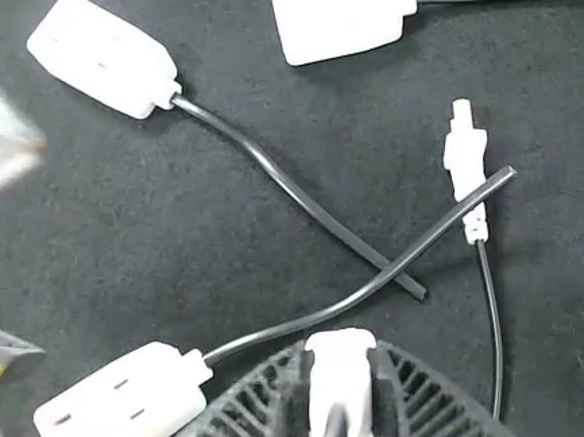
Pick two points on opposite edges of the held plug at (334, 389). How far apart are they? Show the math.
Real span ≈ 1.2 cm
Edge pixels: (309, 389), (371, 389)
Span in pixels = 371 - 309 = 62 px
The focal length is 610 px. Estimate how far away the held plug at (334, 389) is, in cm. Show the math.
Depth = focal length * real span / span in pixels = 610 * 1.2 / 62 = 11.8 cm
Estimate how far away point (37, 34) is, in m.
0.241
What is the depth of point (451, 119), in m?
0.243
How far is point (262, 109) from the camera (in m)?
0.250
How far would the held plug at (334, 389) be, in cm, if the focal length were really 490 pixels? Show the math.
Depth = focal length * real span / span in pixels = 490 * 1.2 / 62 = 9.5 cm
